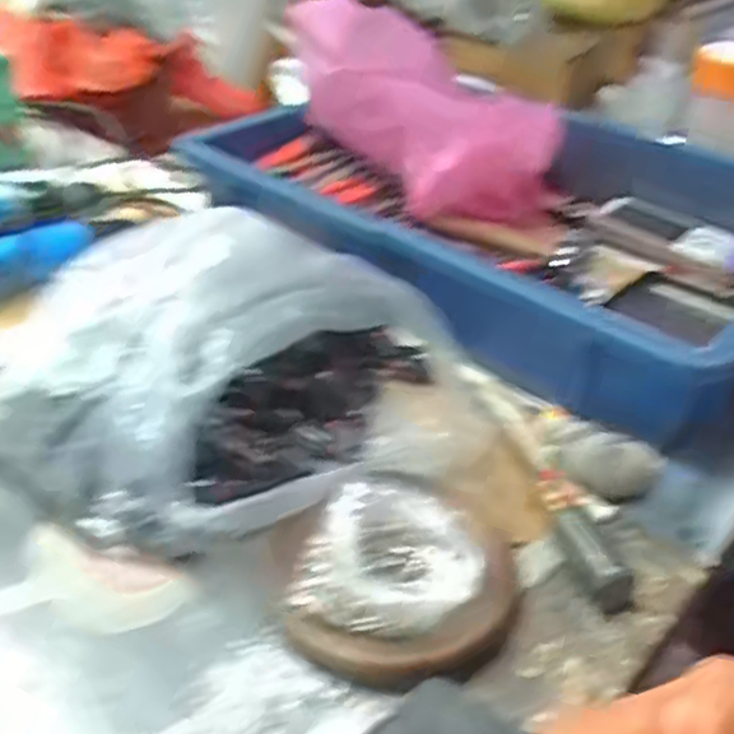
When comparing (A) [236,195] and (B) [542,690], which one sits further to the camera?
(A) [236,195]

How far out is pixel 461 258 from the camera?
48.5 cm

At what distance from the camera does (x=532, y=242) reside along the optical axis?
2.123ft

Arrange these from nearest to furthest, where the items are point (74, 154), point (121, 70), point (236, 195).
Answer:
point (236, 195)
point (74, 154)
point (121, 70)

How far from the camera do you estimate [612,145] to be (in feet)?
2.188

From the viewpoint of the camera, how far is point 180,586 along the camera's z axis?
395mm

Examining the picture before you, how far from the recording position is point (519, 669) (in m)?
0.361

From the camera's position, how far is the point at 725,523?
422 millimetres

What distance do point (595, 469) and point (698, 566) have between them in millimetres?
67

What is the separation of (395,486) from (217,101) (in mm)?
987

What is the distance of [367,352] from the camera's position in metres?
0.525

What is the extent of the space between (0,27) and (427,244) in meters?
0.708

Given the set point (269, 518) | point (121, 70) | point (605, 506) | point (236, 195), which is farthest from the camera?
point (121, 70)

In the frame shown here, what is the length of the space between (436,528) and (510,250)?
328mm

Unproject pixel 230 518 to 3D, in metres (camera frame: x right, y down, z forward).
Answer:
(-0.064, 0.070, 0.392)

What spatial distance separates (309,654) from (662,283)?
38.6 cm

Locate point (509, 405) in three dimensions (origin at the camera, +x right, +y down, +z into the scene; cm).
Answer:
(8.5, 2.3, 50.5)

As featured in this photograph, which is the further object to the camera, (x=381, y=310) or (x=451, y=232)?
(x=451, y=232)

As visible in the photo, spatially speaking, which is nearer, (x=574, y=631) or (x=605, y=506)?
(x=574, y=631)

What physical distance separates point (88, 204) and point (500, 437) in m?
0.402

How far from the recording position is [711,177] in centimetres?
63.2

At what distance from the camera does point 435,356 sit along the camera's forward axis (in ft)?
1.725

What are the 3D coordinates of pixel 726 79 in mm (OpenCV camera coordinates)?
(292, -233, 689)
